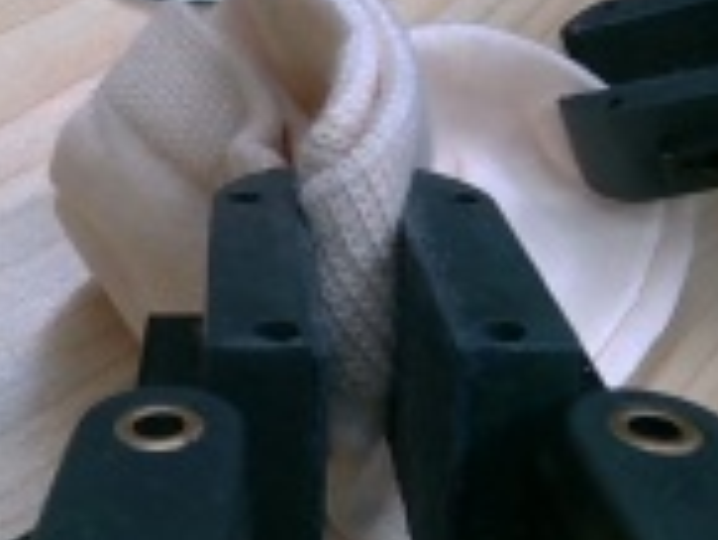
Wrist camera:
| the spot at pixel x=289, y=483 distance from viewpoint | 0.082 metres |
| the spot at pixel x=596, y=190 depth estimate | 0.210 metres |
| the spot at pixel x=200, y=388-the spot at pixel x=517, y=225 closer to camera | the spot at pixel x=200, y=388 |
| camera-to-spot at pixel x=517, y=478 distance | 0.082 metres |
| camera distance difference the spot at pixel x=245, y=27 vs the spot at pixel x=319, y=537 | 0.054 metres |
